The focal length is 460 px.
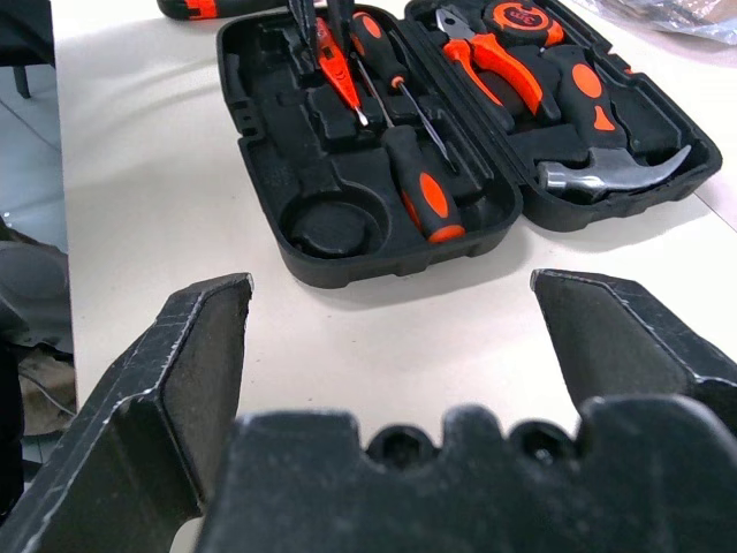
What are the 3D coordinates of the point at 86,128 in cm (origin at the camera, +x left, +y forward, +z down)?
(18.1, 29.2, -9.3)

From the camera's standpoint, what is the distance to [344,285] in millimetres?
232

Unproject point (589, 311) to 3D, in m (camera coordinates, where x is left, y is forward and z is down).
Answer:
(-0.039, 0.080, 0.007)

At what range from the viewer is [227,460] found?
0.047m

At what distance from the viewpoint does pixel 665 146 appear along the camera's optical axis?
0.945 feet

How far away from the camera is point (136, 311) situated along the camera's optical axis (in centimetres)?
22.0

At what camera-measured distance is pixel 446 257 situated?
9.32 inches

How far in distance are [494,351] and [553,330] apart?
12.9 cm

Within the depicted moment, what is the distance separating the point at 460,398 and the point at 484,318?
45 millimetres

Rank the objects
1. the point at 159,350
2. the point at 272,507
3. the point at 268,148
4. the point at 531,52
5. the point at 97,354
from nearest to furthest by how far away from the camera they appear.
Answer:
the point at 272,507 → the point at 159,350 → the point at 97,354 → the point at 268,148 → the point at 531,52

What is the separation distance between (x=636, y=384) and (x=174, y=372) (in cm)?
6.7

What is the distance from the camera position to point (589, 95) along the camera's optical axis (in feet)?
0.977

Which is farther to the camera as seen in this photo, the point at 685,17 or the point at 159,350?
the point at 685,17

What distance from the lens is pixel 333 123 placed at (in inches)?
10.96

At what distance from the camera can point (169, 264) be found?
0.237 meters

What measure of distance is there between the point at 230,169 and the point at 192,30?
169mm

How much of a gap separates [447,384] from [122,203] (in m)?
0.204

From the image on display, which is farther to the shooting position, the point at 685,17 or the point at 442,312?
the point at 685,17

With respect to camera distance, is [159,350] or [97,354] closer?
[159,350]

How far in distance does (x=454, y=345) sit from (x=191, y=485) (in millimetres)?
172

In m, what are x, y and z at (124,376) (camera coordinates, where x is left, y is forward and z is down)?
(0.031, 0.059, 0.014)

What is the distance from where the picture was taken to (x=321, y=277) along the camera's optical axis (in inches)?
8.78

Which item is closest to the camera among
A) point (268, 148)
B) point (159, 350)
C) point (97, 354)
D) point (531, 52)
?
point (159, 350)
